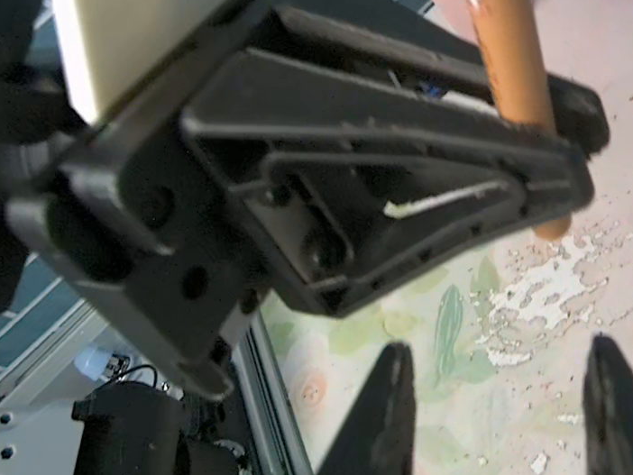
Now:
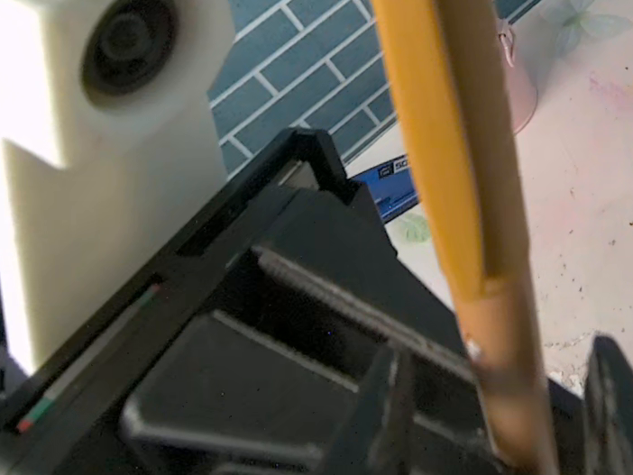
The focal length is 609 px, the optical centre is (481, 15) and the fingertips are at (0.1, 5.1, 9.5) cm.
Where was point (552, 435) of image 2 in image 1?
[550, 105]
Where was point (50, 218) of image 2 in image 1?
out of view
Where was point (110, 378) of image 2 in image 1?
[164, 101]
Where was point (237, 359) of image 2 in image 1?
[273, 76]
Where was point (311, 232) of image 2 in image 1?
out of view
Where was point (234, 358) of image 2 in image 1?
[271, 76]
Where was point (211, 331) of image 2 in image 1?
[248, 61]
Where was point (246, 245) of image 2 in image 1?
[268, 7]
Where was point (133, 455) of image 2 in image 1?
[194, 157]
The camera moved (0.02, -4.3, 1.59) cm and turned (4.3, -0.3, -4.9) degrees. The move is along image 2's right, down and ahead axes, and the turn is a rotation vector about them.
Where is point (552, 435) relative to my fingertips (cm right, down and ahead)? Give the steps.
Match in image 1: (550, 105)
Lens distortion: small
Corrected for the turn = (550, 105) rotated by (-4.3, 0.3, 4.9) degrees = (544, 158)
Shift in y = 158 - 435 = -277 px
Pixels from centre = 158 - 15 = 143 px
Depth = (focal length · move down - pixels from centre · move ahead) / shift = (609 · (-4.3) - 143 · 1.59) / (-277) = (-2618.7 - 227.37) / (-277) = -2846.07 / (-277) = 10.3 cm
Right of the camera ≈ 1.2 cm
Down from the camera ≈ 6.6 cm
From the fingertips = (right, down, depth) - fingertips = (1.2, 6.6, 10.3) - (0.1, 5.1, 9.5) = (1.1, 1.5, 0.8) cm
Would closing now pinch that exact spot? maybe
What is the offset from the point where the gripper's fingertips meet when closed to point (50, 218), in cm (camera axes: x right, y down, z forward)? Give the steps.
Match in image 1: out of view, so can't triangulate
Depth by eye ≈ 10.9 cm
Right of the camera ≈ -7.8 cm
Down from the camera ≈ 3.4 cm
From the fingertips = (right, down, depth) - fingertips = (-7.8, 3.4, 10.9) - (0.1, 5.1, 9.5) = (-7.9, -1.7, 1.4) cm
Would closing now pinch that exact spot? no
